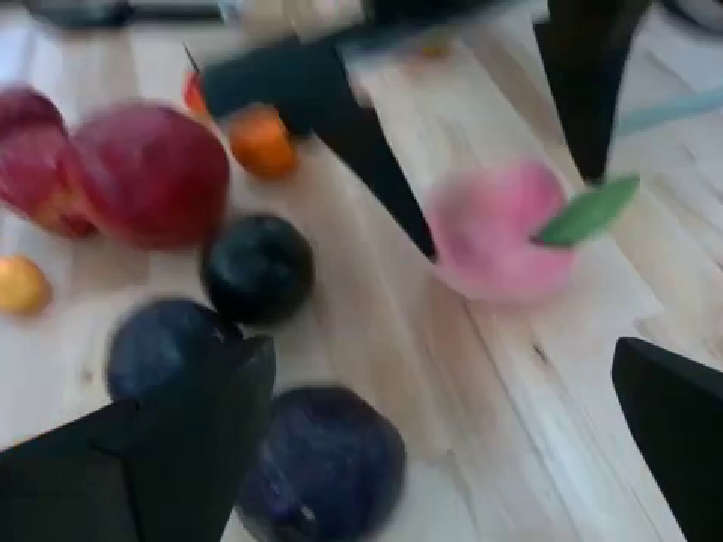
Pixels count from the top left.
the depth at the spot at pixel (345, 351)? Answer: 25.3 centimetres.
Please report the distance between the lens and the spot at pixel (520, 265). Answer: 21.9 centimetres.
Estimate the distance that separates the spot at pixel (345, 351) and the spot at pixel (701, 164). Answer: 25.6 centimetres.
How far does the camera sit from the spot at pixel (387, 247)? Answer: 28.8 centimetres.
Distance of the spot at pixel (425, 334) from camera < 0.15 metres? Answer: No.
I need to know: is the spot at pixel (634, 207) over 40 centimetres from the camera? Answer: No.
